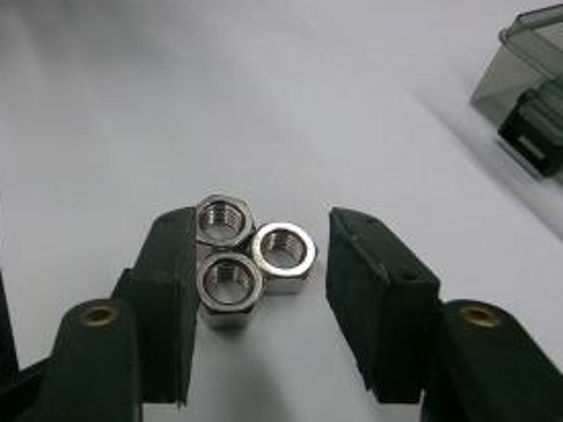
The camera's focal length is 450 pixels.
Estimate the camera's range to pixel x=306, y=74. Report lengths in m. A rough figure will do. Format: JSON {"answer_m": 0.22}
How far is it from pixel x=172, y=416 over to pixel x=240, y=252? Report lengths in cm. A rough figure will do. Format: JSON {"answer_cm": 5}
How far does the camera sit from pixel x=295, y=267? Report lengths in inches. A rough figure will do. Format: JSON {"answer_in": 5}
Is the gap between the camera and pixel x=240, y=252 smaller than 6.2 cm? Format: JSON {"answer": false}
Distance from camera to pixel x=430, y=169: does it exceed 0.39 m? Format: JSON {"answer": false}
